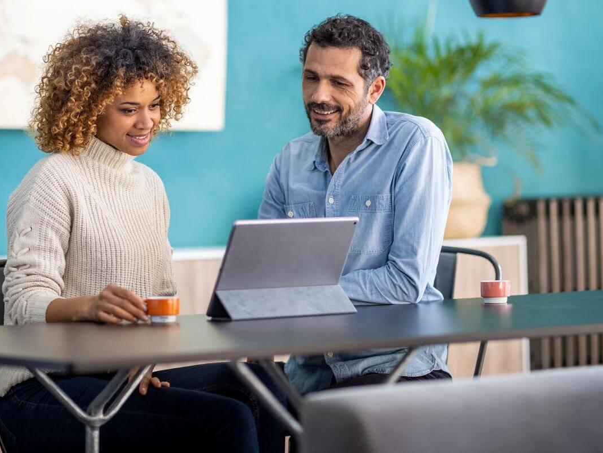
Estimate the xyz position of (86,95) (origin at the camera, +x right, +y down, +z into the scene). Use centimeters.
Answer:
(-48, -29, 228)

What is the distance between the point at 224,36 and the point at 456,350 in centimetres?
158

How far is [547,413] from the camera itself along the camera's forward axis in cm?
145

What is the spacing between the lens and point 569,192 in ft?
16.7

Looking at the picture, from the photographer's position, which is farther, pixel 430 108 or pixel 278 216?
pixel 430 108

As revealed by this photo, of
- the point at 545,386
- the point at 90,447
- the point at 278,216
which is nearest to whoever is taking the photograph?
the point at 545,386

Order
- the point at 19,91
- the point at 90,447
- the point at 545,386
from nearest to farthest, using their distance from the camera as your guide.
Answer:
the point at 545,386 < the point at 90,447 < the point at 19,91

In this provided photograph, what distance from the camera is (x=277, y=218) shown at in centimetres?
268

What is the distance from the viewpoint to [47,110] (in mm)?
2333

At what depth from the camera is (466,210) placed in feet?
14.2

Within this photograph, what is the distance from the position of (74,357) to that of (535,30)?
394 cm

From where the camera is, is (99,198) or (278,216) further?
(278,216)

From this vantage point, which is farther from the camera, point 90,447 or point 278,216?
point 278,216

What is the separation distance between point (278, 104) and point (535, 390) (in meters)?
3.05

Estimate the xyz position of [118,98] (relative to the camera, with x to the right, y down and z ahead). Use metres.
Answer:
(-0.41, -0.29, 2.33)

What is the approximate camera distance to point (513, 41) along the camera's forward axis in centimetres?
487

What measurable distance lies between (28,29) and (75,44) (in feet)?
5.02

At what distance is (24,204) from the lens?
2143 mm

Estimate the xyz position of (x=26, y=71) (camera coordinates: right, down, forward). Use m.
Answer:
(-1.02, -0.57, 3.79)

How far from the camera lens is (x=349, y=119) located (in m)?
2.53

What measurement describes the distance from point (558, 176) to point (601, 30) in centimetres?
75

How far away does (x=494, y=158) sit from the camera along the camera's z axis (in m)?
4.80

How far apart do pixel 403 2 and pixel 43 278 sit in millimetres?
2914
